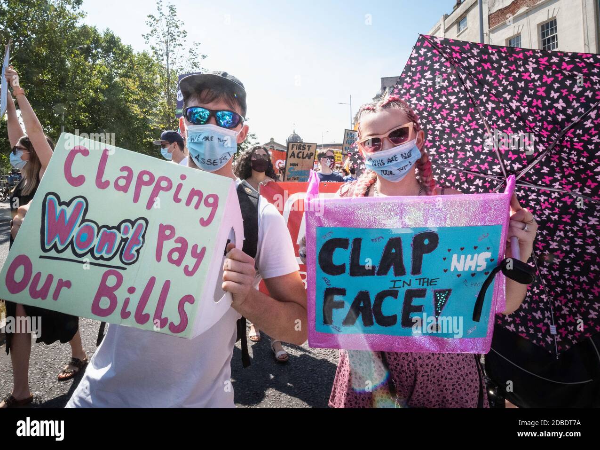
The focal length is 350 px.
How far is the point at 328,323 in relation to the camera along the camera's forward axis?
141 centimetres

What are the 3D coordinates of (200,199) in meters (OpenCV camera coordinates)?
(-0.35, -0.09, 1.22)

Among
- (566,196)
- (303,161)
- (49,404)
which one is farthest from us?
(303,161)

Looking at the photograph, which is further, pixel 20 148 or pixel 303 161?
pixel 303 161

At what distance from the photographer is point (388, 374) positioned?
149 cm

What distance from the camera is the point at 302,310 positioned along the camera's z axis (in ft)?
4.58

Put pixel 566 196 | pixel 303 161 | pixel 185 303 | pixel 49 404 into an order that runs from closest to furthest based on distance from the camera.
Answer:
pixel 185 303
pixel 566 196
pixel 49 404
pixel 303 161

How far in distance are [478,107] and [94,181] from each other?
1798 mm

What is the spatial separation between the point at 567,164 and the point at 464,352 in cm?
100

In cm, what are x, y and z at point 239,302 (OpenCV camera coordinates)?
(-21, 27, 120)

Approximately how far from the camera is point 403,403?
147 centimetres

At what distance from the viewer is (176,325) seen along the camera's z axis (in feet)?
3.77

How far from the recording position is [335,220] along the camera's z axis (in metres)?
1.42

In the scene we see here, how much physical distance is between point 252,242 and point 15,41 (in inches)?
866

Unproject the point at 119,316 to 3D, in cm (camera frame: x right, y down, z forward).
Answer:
(-60, 31, 116)

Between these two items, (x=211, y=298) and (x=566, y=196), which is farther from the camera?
(x=566, y=196)

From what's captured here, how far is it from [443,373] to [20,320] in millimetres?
3264

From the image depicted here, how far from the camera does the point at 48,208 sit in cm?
119

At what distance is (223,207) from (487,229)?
3.38 ft

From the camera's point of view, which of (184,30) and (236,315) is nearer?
(236,315)
